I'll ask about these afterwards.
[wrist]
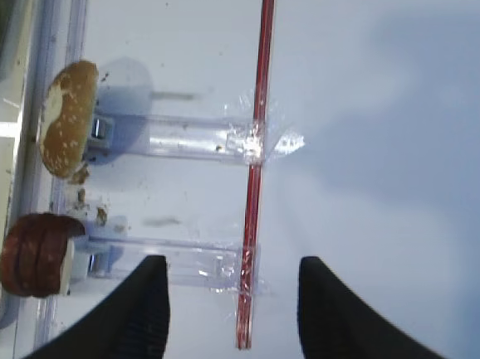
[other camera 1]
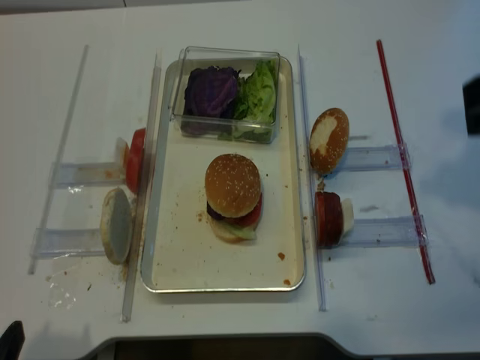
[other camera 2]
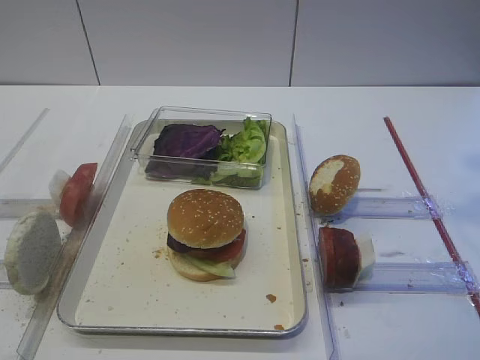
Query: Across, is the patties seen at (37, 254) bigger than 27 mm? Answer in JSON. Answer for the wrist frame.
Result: {"value": true}
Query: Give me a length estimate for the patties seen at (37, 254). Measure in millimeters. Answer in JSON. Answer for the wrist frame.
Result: {"value_mm": 62}
